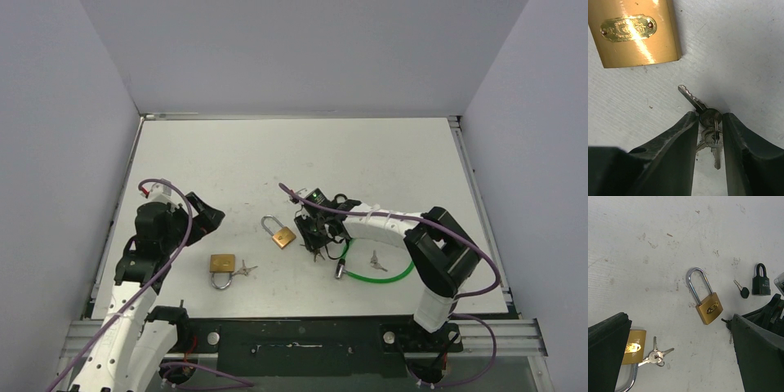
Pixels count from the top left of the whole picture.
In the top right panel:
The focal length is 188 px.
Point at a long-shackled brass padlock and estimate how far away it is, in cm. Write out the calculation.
Position in the image: (631, 30)
Edges: (590, 30), (674, 19)
Size in the image = sqrt((674 - 590)^2 + (30 - 19)^2) = 85 px
True size ≈ 5.6 cm
Depth = focal length * true size / size in the image = 188 * 5.6 / 85 = 12.4 cm
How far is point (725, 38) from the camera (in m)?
0.127
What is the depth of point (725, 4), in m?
0.118
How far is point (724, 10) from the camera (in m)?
0.120
